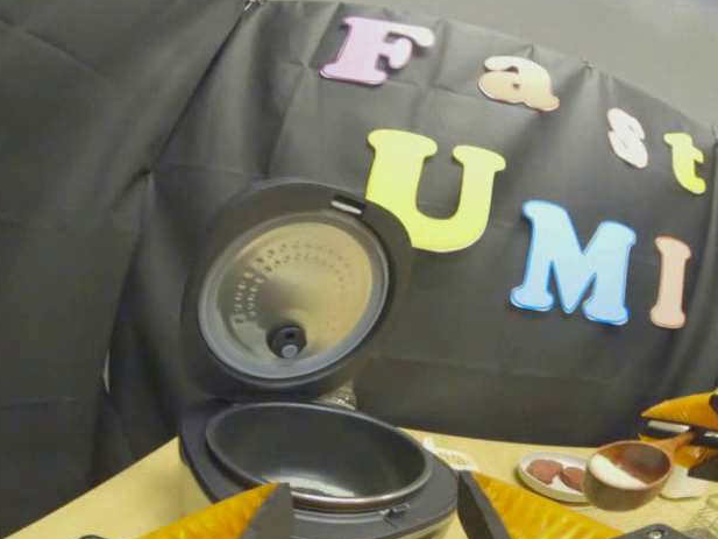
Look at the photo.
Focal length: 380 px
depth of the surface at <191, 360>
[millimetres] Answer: around 332 mm
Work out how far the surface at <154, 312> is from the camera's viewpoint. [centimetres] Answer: around 77.1 cm
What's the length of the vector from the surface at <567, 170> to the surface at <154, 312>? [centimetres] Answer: around 114.6 cm
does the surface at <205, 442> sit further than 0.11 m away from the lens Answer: yep
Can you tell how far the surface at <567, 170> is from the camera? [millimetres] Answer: around 892 mm
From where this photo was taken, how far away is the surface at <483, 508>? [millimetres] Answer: around 100 mm
